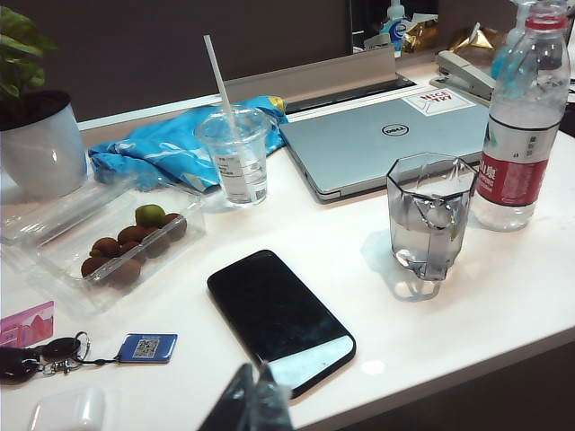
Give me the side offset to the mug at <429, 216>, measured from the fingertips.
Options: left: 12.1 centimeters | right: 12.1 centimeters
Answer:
right: 12.1 centimeters
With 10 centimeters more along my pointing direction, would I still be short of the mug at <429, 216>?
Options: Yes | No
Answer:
Yes
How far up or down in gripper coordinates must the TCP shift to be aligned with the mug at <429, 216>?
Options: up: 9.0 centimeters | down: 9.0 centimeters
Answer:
down: 9.0 centimeters
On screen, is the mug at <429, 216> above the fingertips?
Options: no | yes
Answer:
yes
